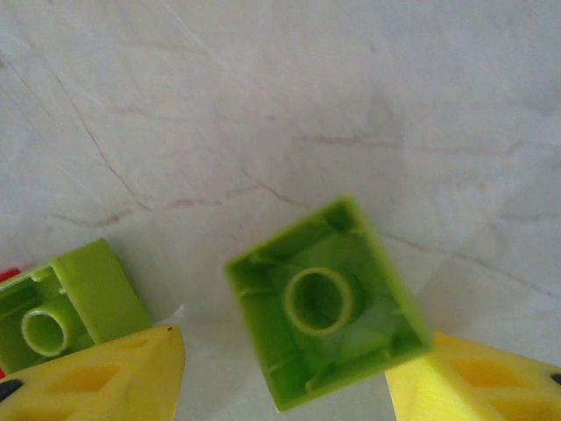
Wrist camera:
The upside-down lime brick near (324,303) — depth? No need to be exact. Answer: 3 inches
The point at (365,312) — depth? No need to be exact. Answer: 3 inches
The point at (524,142) — depth? No need to be exact. Answer: 3 inches
